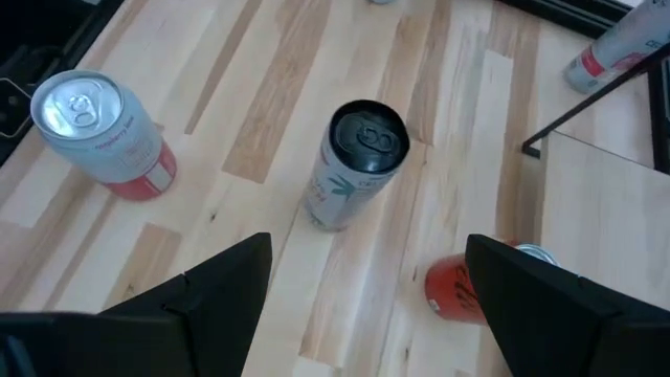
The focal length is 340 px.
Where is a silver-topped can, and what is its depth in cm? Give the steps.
Position in the image: (99, 132)
Edges: (81, 168), (132, 92)
Size in the image = sqrt((132 - 81)**2 + (168 - 92)**2) = 92 px
Real size ~ 6.6 cm
Distance from the camera = focal length * real size / size in the image = 340 * 6.6 / 92 = 24.4 cm
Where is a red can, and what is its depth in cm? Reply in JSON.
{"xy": [450, 289], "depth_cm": 29.8}
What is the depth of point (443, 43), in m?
0.47
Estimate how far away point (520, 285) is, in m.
0.08
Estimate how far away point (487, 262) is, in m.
0.09
